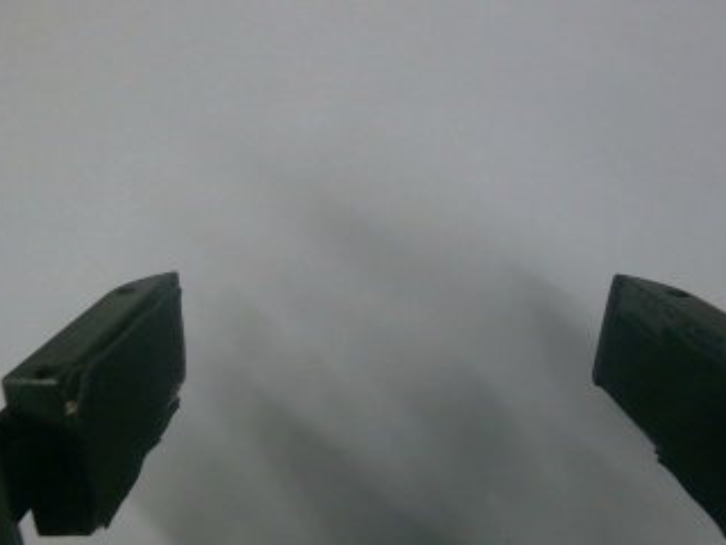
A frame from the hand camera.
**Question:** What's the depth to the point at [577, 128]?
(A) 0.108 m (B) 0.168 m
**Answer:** (B) 0.168 m

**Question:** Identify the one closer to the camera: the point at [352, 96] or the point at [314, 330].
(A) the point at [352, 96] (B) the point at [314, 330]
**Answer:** (B) the point at [314, 330]

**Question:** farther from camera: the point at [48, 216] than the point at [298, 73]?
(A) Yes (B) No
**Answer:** (B) No

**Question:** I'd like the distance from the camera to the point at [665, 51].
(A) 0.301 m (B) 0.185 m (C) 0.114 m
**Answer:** (B) 0.185 m

